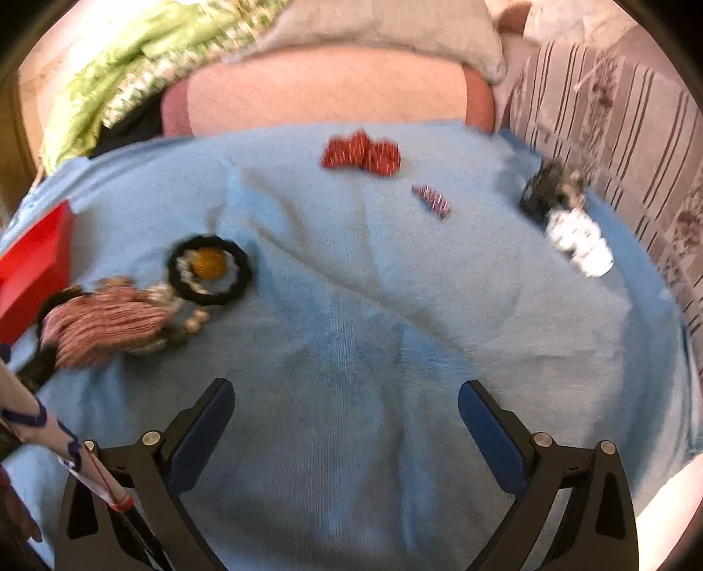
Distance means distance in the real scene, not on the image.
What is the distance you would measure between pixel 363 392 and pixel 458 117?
25.91 inches

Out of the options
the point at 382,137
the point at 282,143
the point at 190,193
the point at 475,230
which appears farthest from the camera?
the point at 382,137

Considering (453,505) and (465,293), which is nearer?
(453,505)

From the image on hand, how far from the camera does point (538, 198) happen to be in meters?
0.24

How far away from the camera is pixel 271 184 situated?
0.27m

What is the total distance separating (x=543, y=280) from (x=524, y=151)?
1.495 ft

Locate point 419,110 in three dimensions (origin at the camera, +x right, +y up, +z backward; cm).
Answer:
(16.4, 43.6, -48.0)

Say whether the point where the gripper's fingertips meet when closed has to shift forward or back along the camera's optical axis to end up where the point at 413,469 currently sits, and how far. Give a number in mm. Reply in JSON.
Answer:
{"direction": "back", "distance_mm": 28}

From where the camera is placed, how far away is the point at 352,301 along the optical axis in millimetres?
165

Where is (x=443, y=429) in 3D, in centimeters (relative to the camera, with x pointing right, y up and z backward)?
(4.6, -6.1, -11.3)

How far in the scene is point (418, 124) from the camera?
47.6 centimetres

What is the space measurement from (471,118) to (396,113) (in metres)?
0.19

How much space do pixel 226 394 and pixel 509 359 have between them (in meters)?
0.15

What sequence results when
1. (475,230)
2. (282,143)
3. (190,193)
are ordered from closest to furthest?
(475,230)
(190,193)
(282,143)

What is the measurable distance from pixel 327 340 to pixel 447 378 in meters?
0.07

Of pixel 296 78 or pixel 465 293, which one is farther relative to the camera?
pixel 296 78

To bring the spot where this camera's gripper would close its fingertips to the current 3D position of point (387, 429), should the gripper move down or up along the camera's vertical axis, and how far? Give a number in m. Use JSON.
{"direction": "down", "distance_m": 0.022}

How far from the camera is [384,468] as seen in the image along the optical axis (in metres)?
0.10

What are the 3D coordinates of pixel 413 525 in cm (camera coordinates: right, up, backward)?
(2.9, -9.6, -8.4)

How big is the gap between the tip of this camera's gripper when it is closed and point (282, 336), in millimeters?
45

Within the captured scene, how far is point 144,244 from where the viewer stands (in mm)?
205

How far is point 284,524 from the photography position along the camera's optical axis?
0.08m

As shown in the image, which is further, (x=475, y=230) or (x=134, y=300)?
(x=475, y=230)

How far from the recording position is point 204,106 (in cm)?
41.6

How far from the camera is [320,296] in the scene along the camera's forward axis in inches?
6.57

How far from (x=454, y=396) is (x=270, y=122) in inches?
23.54

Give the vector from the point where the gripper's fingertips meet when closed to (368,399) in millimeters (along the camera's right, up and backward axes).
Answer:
(9, -10, 5)
